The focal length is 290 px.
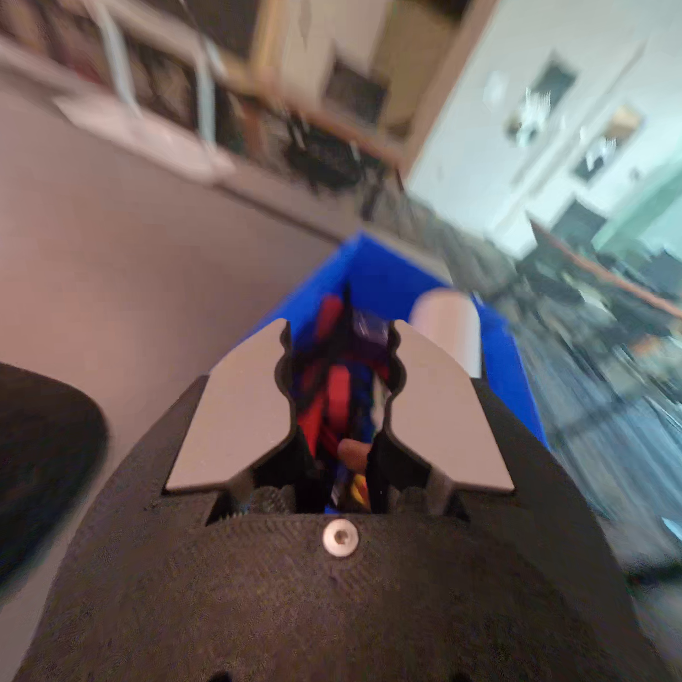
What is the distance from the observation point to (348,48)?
4560 millimetres

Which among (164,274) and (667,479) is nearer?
(164,274)

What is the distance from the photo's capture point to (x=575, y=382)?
232.9cm

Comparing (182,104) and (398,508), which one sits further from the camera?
(182,104)

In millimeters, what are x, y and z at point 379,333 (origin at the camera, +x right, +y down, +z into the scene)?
(43, -9, 325)

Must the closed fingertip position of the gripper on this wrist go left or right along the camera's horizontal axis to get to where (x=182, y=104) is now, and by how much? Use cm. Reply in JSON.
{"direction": "left", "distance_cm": 126.2}

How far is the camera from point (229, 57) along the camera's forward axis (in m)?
0.419

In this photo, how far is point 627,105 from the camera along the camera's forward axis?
11.464ft

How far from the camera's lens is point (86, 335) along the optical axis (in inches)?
9.22

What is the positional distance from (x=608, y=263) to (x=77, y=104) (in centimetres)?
272.5

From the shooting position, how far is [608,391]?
2451 millimetres

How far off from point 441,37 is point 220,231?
6.176 m

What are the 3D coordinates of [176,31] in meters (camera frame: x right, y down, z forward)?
(-0.231, -0.435, 0.402)

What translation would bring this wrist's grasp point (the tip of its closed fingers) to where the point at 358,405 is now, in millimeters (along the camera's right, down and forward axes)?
(17, 70, 132)

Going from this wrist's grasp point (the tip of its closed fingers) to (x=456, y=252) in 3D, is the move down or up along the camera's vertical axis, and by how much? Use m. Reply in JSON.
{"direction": "up", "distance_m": 1.073}

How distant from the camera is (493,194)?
4257 mm

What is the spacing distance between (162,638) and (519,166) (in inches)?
209.04

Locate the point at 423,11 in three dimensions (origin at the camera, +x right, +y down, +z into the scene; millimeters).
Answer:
(1218, -4861, 4222)

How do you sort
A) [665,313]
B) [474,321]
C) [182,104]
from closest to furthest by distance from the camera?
1. [474,321]
2. [665,313]
3. [182,104]

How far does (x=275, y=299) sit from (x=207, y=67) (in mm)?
372

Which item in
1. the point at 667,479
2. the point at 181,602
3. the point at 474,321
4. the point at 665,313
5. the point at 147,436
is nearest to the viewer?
the point at 181,602

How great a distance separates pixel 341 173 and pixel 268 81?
578mm

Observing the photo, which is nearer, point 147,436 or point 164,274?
point 147,436

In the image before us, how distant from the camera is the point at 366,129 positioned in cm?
176.1

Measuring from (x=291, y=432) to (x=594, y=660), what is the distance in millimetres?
61

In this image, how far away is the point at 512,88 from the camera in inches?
138.24

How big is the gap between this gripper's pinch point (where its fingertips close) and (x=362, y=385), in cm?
16.6
